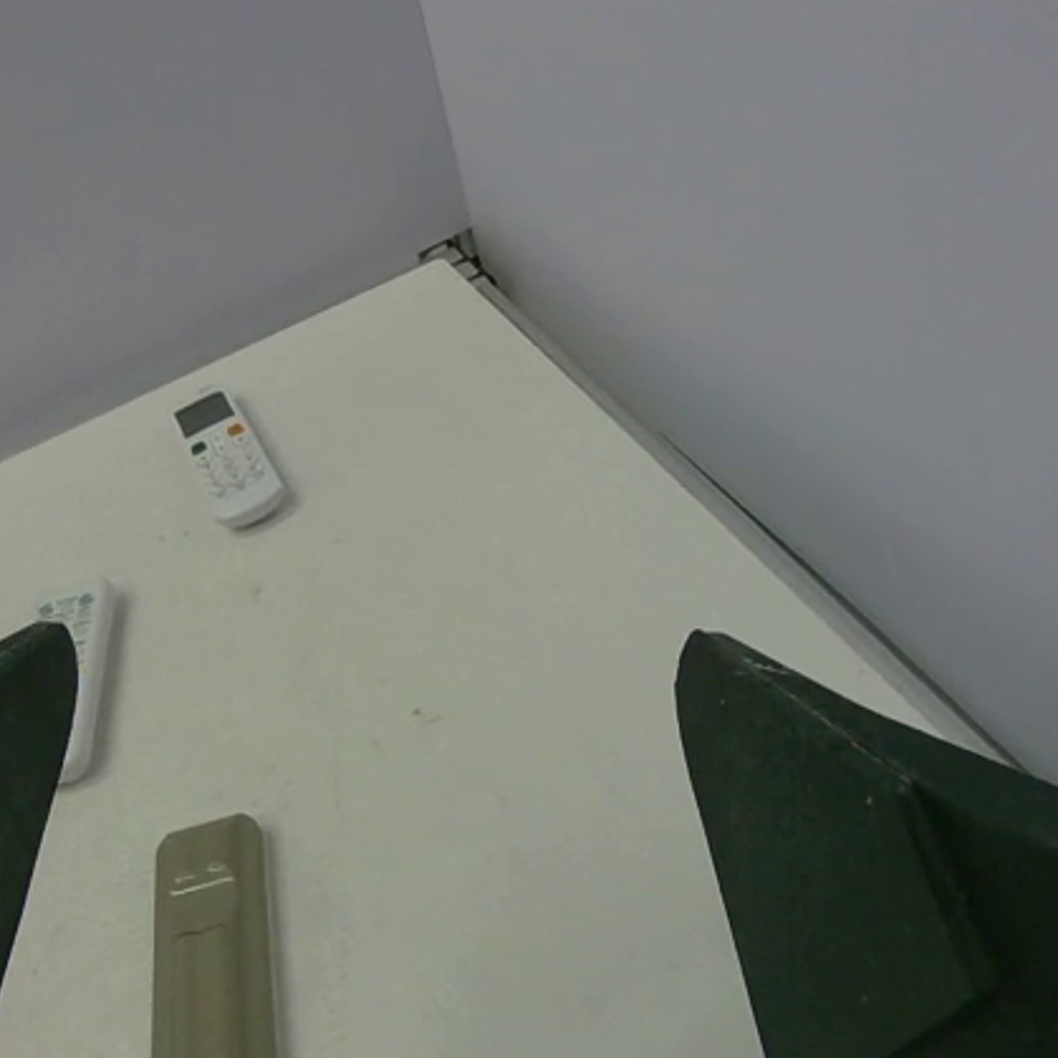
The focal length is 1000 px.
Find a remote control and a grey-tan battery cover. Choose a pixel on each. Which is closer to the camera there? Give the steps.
Remote control: at (241, 483), depth ≈ 60.6 cm
Grey-tan battery cover: at (213, 1039), depth ≈ 37.0 cm
Depths: 37.0 < 60.6
Answer: grey-tan battery cover
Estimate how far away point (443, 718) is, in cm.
46.9
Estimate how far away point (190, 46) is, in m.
0.631
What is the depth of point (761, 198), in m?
0.400
